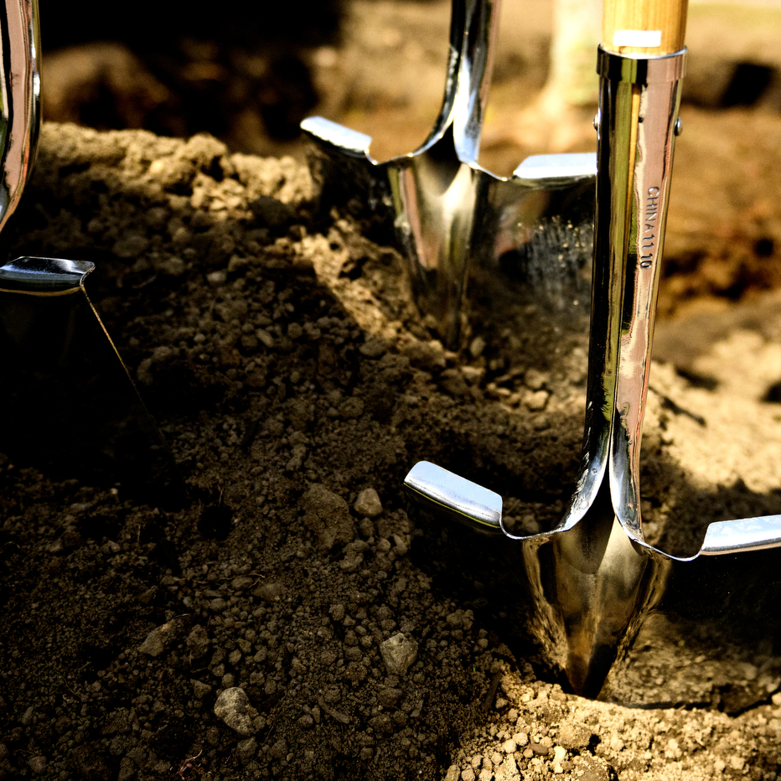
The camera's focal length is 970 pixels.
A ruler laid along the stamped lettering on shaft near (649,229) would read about 0.043 m.
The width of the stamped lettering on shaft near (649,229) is 0.006 m.
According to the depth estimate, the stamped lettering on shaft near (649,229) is 0.517 m from the camera.
